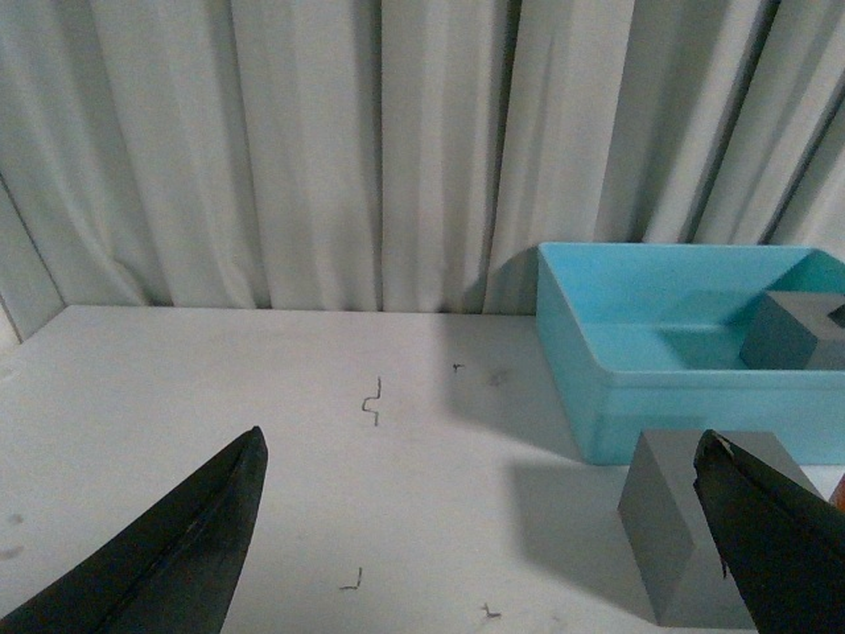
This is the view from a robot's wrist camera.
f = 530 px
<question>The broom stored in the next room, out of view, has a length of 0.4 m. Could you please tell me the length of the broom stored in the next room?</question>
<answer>0.4 m</answer>
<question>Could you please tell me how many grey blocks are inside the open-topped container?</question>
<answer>One grey block</answer>
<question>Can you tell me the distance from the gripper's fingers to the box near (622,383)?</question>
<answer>Something like 30.5 cm.</answer>
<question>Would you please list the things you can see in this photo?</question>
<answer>I can see a blue open container, two grey blocks, part of a reddish object at the right edge, a pale table, a curtain and two dark gripper fingers.</answer>
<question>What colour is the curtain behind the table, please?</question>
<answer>The curtain is a pale grey.</answer>
